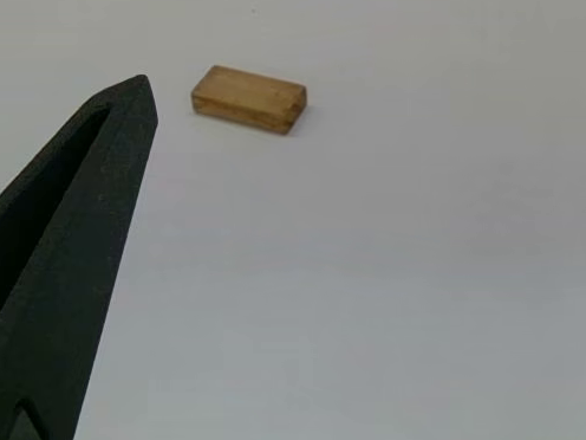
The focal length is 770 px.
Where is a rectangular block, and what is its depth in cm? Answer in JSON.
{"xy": [251, 98], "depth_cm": 39.9}
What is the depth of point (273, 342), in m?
0.30
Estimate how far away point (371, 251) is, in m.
0.34
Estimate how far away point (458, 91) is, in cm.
43.2
